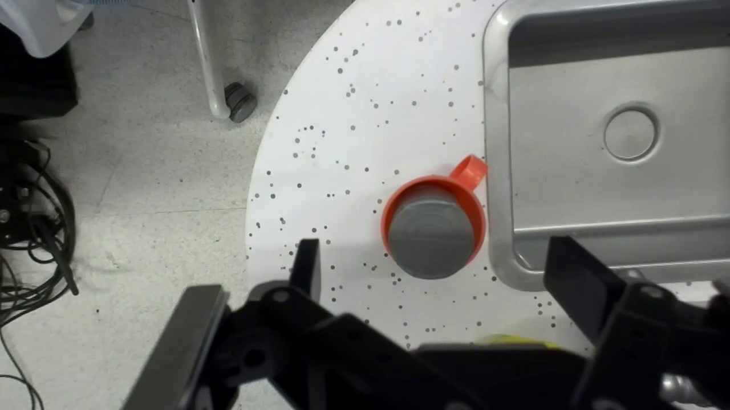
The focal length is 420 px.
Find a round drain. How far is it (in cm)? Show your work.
Location: (629, 128)
Edge pixels: (605, 134), (656, 134)
Size in the image = 656 − 605 = 51 px
Physical size ≈ 3.8 cm
Depth = focal length × physical size ÷ size in the image = 420 × 3.8 ÷ 51 = 31.3 cm
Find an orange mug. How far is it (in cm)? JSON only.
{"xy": [434, 221], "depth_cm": 20.0}
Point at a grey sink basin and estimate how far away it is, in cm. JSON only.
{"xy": [607, 70], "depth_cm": 30.9}
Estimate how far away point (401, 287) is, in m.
0.275
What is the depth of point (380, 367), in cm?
8.2
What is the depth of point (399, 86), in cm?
26.0
